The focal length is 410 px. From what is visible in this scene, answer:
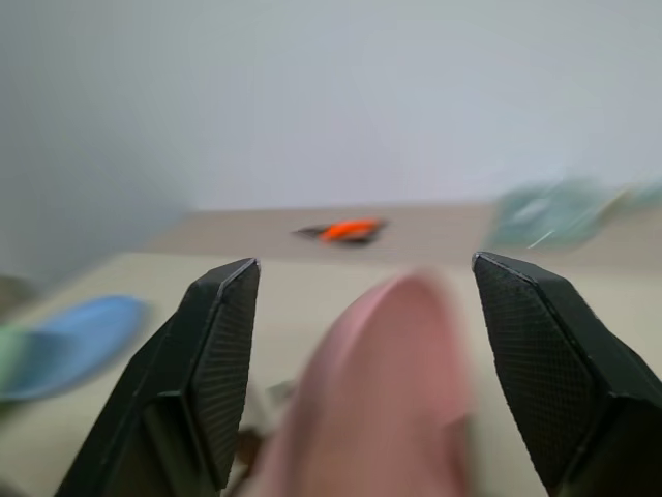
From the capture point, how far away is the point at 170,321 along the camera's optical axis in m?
0.068

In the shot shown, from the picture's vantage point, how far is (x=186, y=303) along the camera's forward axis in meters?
0.072

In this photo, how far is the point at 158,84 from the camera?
80.6 centimetres

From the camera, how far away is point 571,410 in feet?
0.206

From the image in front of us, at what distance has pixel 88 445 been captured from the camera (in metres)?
0.054

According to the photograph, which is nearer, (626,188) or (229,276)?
(229,276)

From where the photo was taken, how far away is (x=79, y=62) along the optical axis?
86.2 centimetres

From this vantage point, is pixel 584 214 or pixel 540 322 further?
pixel 584 214

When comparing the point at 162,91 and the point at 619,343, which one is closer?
the point at 619,343

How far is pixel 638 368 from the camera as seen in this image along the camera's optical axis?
0.194 feet

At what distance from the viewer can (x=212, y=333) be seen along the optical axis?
6.7 centimetres

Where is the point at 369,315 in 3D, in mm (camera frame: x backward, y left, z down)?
(-117, -13, 19)

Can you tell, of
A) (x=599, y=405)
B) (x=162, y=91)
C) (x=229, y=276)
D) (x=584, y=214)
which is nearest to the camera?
(x=599, y=405)

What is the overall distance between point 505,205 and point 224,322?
543 millimetres

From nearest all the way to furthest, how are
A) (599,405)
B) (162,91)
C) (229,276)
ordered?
(599,405), (229,276), (162,91)

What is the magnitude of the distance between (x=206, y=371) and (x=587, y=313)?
63 millimetres

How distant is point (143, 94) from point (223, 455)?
3.004 feet

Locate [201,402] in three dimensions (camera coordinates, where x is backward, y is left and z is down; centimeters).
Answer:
(-6.2, 1.9, 2.3)

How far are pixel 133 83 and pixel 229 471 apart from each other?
925 mm

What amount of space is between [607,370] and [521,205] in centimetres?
51.7

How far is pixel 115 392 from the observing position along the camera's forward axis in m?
0.059

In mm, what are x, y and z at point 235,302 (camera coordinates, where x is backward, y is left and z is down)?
(-79, 18, 11)
